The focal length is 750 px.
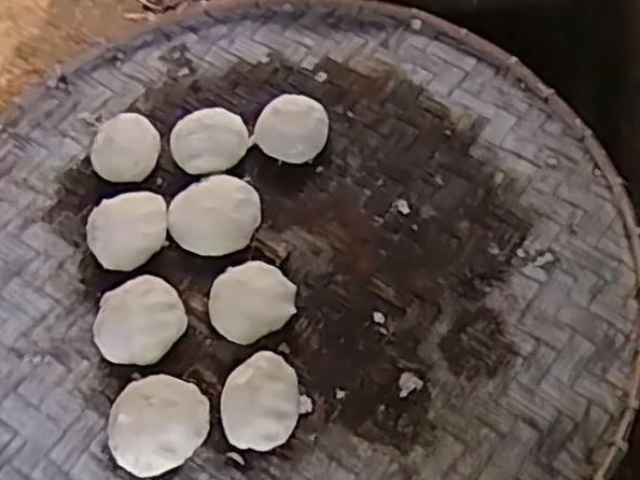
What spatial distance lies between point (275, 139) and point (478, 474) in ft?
1.343

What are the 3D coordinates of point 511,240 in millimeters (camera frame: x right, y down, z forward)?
(199, 1, 771)

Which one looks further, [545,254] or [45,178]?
[45,178]

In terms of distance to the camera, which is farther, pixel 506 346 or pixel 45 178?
pixel 45 178

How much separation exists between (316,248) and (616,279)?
1.009ft

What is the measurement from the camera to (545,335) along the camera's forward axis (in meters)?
0.720

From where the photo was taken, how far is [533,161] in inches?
31.98

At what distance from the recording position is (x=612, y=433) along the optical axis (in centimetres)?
67.5

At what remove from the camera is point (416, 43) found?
0.897 metres

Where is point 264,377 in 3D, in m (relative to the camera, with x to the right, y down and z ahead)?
(-0.049, 0.121, 0.659)

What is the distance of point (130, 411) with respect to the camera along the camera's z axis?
25.76 inches

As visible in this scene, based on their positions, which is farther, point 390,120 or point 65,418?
point 390,120

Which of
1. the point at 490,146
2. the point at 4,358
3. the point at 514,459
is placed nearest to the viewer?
the point at 514,459

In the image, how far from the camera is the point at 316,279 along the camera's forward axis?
75.6 centimetres

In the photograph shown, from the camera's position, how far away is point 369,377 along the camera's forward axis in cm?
70.4

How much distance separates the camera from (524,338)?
0.719 meters

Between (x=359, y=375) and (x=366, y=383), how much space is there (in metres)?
0.011

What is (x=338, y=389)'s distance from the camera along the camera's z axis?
69.8 centimetres

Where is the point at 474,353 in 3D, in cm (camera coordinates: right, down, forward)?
(14.9, 10.9, 71.4)

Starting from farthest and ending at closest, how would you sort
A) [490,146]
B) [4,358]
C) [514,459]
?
[490,146], [4,358], [514,459]

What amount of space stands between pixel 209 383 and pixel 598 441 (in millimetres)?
363

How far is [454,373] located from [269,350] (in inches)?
6.91

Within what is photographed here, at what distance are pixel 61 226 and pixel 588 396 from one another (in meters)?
0.561
